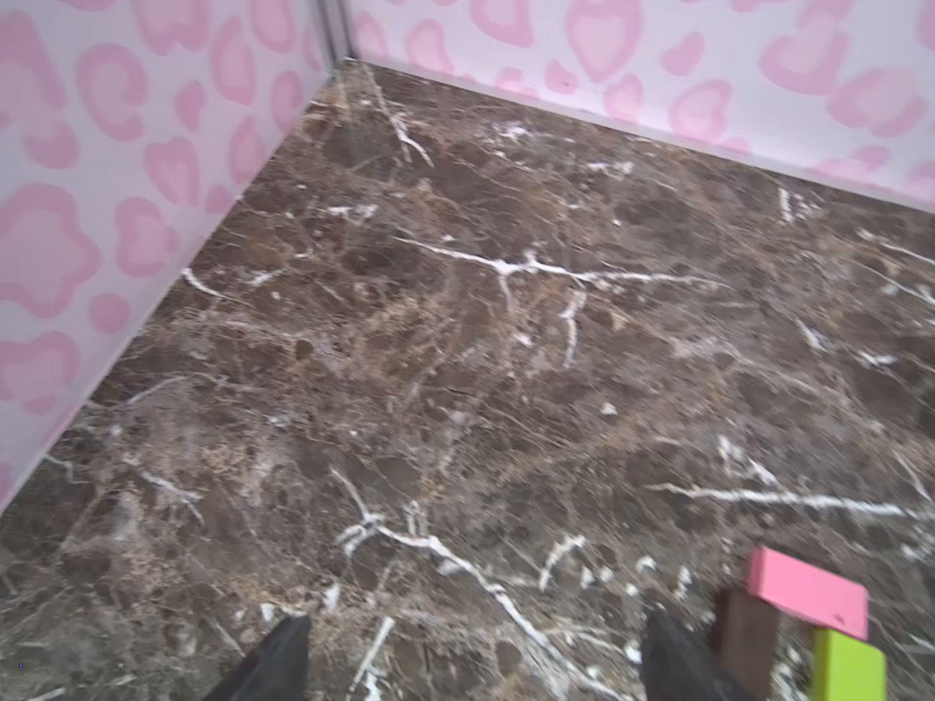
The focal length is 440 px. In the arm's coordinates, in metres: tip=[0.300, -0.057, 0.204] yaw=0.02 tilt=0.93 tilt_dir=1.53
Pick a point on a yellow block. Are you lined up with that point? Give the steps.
Yellow block: at (848, 667)
Spot straight below the gripper: (452, 627)
Error right in the picture ~ 0.227 m
Error up in the picture ~ -0.021 m
Picture right, in the arm's axes = (cos(yaw), sin(yaw)) = (cos(0.02), sin(0.02)) = (1.000, 0.020)
Picture up, in the arm's axes = (-sin(yaw), cos(yaw)) = (-0.020, 1.000)
Move = error right * picture right + error up * picture up = 0.227 * (1.000, 0.020) + (-0.021) * (-0.020, 1.000) = (0.227, -0.016) m
New position = tip + move = (0.300, -0.057) + (0.227, -0.016) = (0.527, -0.073) m
Distance to move = sqrt(0.227**2 + (-0.016)**2) = 0.228 m
Lined up (within 0.02 m)? 0.228 >= 0.02, so no
